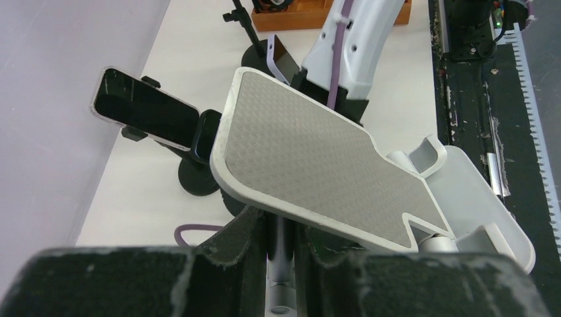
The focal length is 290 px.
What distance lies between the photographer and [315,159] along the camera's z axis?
9.2 cm

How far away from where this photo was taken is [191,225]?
0.540 metres

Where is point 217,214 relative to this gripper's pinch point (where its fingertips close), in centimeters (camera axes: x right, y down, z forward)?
(-12.4, 8.5, 38.7)

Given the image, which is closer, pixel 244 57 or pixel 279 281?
pixel 279 281

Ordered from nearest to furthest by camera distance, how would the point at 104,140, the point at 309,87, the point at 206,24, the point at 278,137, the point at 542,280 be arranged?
the point at 278,137 < the point at 309,87 < the point at 542,280 < the point at 104,140 < the point at 206,24

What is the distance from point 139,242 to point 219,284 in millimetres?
595

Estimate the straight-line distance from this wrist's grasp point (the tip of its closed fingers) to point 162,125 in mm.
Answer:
322

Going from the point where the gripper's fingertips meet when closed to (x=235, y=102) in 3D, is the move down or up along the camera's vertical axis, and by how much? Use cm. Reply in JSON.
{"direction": "up", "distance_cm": 3.7}

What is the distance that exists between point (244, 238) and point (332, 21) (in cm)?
23.3

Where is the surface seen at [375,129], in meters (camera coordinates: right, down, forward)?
(0.165, -0.055, 0.521)

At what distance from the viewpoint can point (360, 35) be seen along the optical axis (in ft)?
0.807

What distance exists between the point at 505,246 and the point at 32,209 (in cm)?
70.1

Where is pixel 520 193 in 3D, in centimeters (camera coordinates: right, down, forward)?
(34.7, 5.0, 41.7)

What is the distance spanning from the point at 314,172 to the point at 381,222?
0.084 ft

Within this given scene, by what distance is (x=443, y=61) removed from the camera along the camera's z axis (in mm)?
539

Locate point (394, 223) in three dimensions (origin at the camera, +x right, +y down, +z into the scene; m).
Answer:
(0.035, 0.020, 0.090)

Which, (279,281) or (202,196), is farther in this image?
(202,196)

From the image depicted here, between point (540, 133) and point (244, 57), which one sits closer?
point (540, 133)

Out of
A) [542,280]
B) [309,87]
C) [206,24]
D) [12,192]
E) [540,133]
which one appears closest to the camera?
[309,87]

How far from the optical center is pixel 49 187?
0.558m

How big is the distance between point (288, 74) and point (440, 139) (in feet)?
0.927

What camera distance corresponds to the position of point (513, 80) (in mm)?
485

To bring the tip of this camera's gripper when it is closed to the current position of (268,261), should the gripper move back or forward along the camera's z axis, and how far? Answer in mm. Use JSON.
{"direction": "back", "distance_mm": 45}

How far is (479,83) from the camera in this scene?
50.1cm

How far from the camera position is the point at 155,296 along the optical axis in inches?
1.23

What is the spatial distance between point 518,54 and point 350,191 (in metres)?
0.603

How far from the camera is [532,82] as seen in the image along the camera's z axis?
18.74 inches
